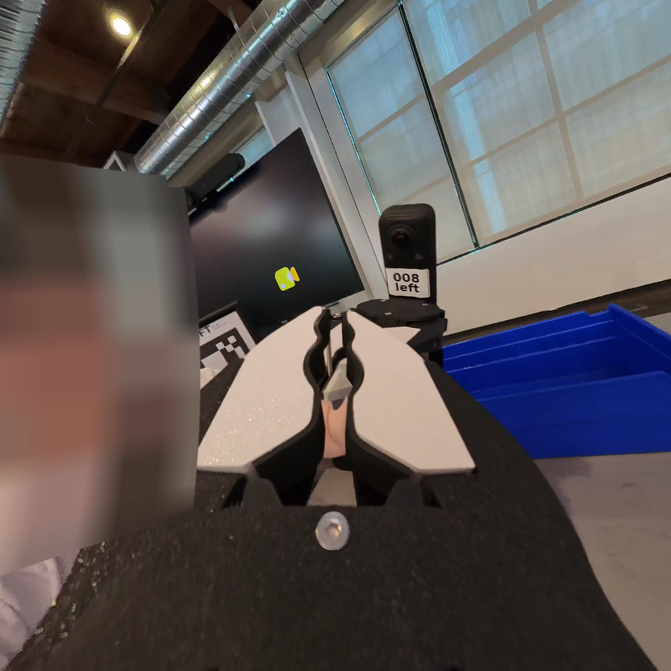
which is nearer, the surface at 363,2 or the surface at 286,232 The surface at 286,232
is the surface at 301,194 behind the surface at 464,468 depth-wise
True or false? True
The surface at 221,150 is further than the surface at 603,442 by how much? 2.80 m
What's the camera depth reading for the surface at 524,545? 0.05 m
What's the straight distance from the surface at 221,150 over to the surface at 301,194? 2.17 m
